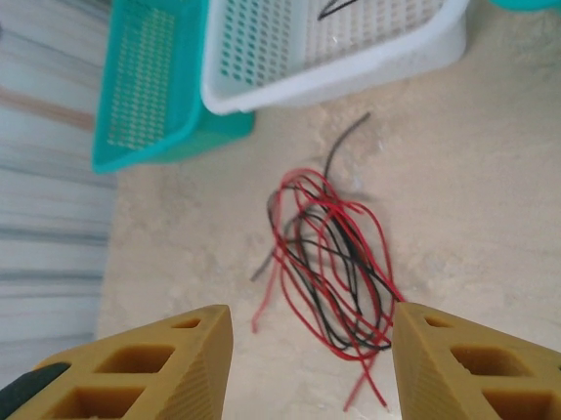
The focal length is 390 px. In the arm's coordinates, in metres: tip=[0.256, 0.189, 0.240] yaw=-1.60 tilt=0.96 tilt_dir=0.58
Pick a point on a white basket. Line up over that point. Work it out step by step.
White basket: pixel (270, 54)
Spot straight below the gripper: (525, 302)
Offset right in the image ≈ -0.213 m
Offset up in the image ≈ 0.263 m
Image right, in the arm's axes = (cos(yaw), sin(yaw)) = (cos(-1.60), sin(-1.60)) = (-0.029, -1.000)
Image up, in the arm's axes = (-sin(yaw), cos(yaw)) = (1.000, -0.029)
Move = offset right · image right + offset up · image up = -0.213 · (-0.029, -1.000) + 0.263 · (1.000, -0.029) = (0.269, 0.205) m
Target = tip + move = (0.256, 0.189) + (0.269, 0.205) = (0.525, 0.394) m
Length of the move = √(0.269² + 0.205²) = 0.338 m
Lined up before the move (within 0.02 m)? 0.338 ≥ 0.02, so no
